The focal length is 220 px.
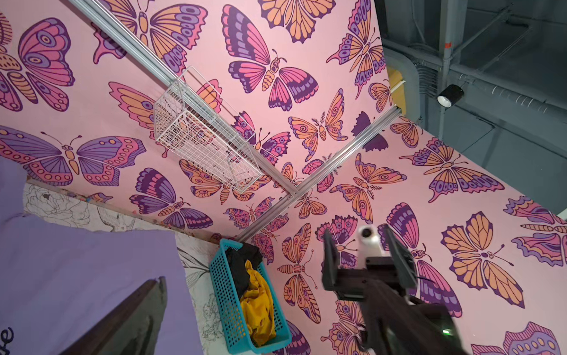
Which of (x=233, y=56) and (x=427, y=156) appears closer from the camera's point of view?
(x=233, y=56)

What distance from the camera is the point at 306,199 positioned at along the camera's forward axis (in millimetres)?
970

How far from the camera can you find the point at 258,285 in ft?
2.720

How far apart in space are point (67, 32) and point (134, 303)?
535 millimetres

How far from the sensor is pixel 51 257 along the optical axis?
409mm

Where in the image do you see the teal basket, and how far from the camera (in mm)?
(231, 302), 669 mm

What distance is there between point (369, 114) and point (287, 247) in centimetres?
61.6

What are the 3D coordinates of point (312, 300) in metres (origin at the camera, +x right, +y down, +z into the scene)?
(0.099, 0.414, 0.806)

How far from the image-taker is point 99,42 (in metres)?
0.389

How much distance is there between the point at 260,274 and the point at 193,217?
342 mm

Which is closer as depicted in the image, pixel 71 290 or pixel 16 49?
pixel 16 49

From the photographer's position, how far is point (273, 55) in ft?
1.875

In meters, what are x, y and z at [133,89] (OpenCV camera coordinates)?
(-0.344, -0.189, 0.463)

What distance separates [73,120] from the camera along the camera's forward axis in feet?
1.450

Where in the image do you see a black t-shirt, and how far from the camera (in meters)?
[237,265], 0.787 meters

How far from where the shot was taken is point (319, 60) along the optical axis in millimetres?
645

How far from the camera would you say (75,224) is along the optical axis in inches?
19.14

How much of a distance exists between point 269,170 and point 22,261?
652 millimetres

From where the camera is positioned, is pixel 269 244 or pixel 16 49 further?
pixel 269 244

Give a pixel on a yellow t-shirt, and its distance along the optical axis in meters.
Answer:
[257, 308], 0.709 meters
